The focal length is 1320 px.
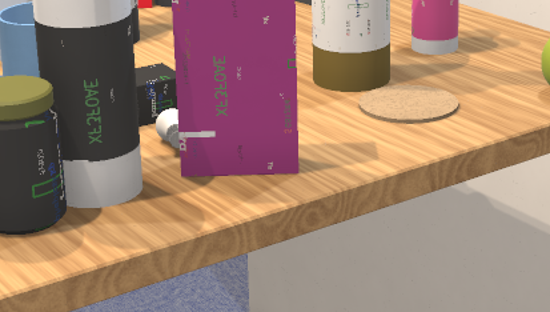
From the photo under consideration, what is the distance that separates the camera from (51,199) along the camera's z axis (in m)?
1.01

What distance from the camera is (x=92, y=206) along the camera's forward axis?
3.447ft

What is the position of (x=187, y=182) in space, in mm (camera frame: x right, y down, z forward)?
(-73, 21, 1095)

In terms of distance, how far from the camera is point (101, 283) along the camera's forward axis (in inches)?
38.02

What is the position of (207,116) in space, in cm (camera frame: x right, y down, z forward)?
(-5.6, -3.2, 108.3)

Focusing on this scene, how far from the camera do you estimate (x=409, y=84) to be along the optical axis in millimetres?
1298

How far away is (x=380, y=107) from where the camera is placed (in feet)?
4.04

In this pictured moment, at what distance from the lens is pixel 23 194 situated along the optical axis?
0.99 meters

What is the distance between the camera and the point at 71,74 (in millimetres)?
1008

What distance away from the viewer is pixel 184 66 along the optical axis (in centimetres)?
106.5

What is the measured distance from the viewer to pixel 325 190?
1073mm
